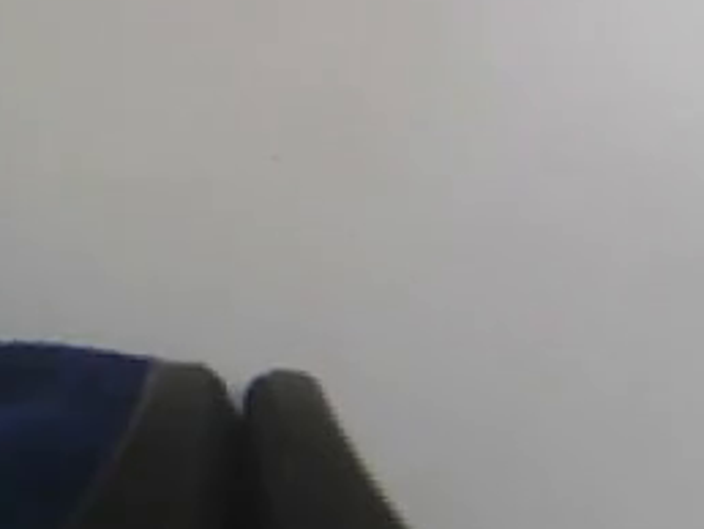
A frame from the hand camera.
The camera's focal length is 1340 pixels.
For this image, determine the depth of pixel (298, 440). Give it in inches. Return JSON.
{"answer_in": 4.1}

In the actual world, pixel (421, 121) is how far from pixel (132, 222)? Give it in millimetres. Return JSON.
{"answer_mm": 79}

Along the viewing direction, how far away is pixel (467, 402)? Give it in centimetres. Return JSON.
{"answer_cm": 32.7}

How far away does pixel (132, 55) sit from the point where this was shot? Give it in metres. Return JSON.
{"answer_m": 0.336}

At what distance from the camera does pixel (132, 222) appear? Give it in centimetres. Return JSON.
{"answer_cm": 32.3}

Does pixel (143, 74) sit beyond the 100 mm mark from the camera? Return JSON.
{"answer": true}

